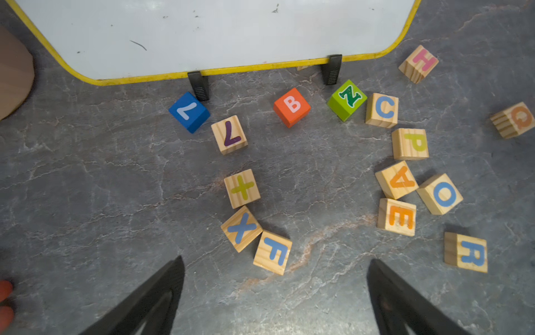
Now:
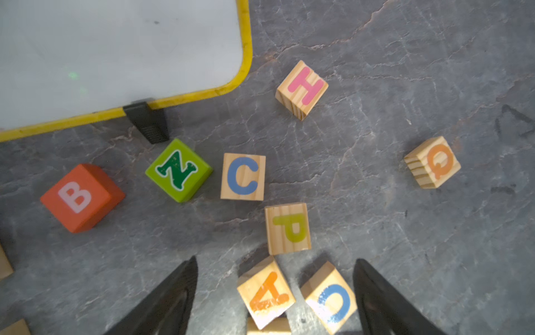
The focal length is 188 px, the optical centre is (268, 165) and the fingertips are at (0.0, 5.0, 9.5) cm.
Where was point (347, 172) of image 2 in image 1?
[447, 121]
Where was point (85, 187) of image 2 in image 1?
[297, 100]
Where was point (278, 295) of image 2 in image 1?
[408, 180]
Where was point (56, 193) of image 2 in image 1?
[283, 100]
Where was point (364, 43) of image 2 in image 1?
[458, 40]
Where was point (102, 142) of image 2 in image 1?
[295, 82]
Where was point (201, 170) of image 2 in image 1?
[363, 98]
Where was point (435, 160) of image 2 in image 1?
[517, 116]
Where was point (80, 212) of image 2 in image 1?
[294, 112]
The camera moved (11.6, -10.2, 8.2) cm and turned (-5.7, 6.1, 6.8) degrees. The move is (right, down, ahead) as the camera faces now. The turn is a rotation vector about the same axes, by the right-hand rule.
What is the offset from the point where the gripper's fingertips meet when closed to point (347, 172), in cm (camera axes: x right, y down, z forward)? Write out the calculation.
In image 1: (447, 121)
Lens distortion: small
With the camera's turn undone = (447, 121) rotated by (5.7, -6.1, -6.8) degrees = (410, 87)
Parallax in y = 87 - 172 = -85 px
Pixels from centre = 87 - 165 = -78 px
Depth = (focal length * move down - pixels from centre * move ahead) / parallax = (188 * (-10.2) - (-78) * 8.2) / (-85) = (-1917.6 - (-639.6)) / (-85) = -1278 / (-85) = 15.0 cm
Right of the camera = (x - centre x) * depth / focal length = (347 - 268) * 15.0 / 188 = 6.3 cm
Down from the camera = (y - centre y) * depth / focal length = (172 - 165) * 15.0 / 188 = 0.6 cm
Offset = (right, down, depth) - fingertips = (6.3, 0.6, 15.0) - (0.0, 5.0, 9.5) = (6.3, -4.4, 5.5) cm
Would closing now pinch that exact spot? no
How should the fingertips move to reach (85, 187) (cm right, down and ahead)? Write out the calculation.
In image 1: (297, 100)
Lens distortion: small
With the camera's turn undone = (297, 100) rotated by (5.7, -6.1, -6.8) degrees = (268, 77)
Parallax in x = 268 - 85 = 183 px
Pixels from centre = 268 - 268 = 0 px
Depth = (focal length * move right - pixels from centre * move ahead) / parallax = (188 * 11.6 - 0 * 8.2) / 183 = (2180.8 - 0) / 183 = 2180.8 / 183 = 11.9 cm
Right of the camera = (x - centre x) * depth / focal length = (85 - 268) * 11.9 / 188 = -11.6 cm
Down from the camera = (y - centre y) * depth / focal length = (187 - 165) * 11.9 / 188 = 1.4 cm
Offset = (right, down, depth) - fingertips = (-11.6, 1.4, 11.9) - (0.0, 5.0, 9.5) = (-11.6, -3.6, 2.4) cm
Would closing now pinch that exact spot? no
